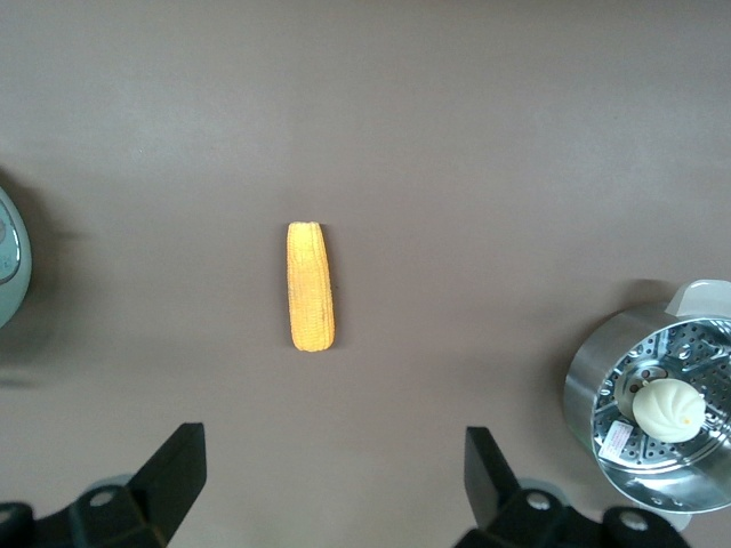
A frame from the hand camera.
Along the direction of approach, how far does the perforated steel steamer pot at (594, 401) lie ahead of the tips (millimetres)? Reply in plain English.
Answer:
To be level with the perforated steel steamer pot at (594, 401), the gripper must still advance 313 mm.
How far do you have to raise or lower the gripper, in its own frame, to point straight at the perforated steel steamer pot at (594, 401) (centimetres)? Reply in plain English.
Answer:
The up/down move of the end effector in its own frame that lines it up with the perforated steel steamer pot at (594, 401) is 11.8 cm down.
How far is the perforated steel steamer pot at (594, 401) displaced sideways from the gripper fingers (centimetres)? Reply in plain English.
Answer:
Measured sideways from the fingers, the position of the perforated steel steamer pot at (594, 401) is 26.7 cm to the right.
